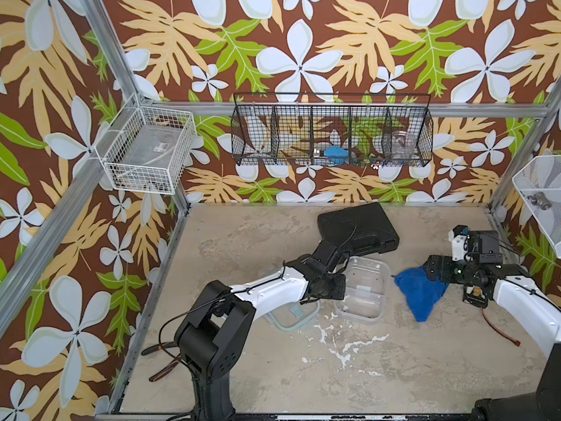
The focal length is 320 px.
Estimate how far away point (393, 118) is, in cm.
95.8
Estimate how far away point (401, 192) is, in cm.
122.8
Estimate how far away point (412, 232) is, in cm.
115.0
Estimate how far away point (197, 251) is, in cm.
109.9
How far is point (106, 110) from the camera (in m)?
0.822
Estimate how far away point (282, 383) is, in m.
0.835
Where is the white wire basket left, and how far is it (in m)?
(148, 149), 0.866 m
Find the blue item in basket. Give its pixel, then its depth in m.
(338, 155), 0.958 m
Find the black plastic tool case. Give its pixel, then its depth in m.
(367, 228), 1.090 m
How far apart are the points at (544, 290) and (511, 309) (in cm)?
53.5
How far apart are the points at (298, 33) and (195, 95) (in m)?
0.347
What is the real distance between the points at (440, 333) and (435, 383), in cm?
14.3
